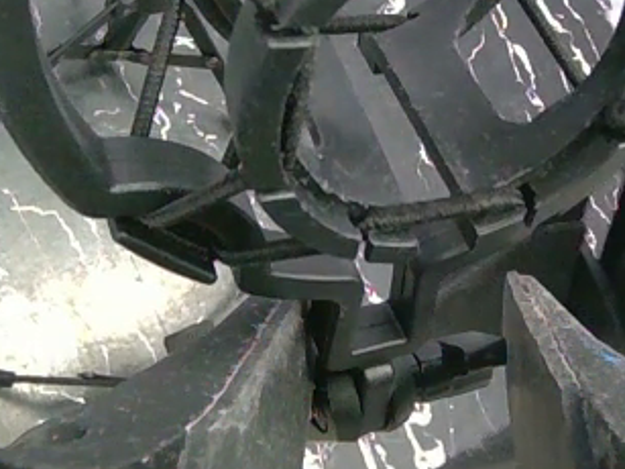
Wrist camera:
Query: Pixel <127, 74> further away than pixel <556, 451>?
Result: Yes
Query: Which is further off, pixel <70, 11> or pixel <5, 80>?
Result: Pixel <70, 11>
Query: Find the depth of pixel <98, 325>.
Result: 16.8 inches
Query: Not the pixel distance, the real one: how far is pixel <127, 74> from pixel <70, 11>?
Result: 1.8 inches
Query: In this image, is pixel <117, 274> over 31 inches away from the camera?
Result: No
Query: i need the depth for pixel <163, 102>
Result: 18.7 inches
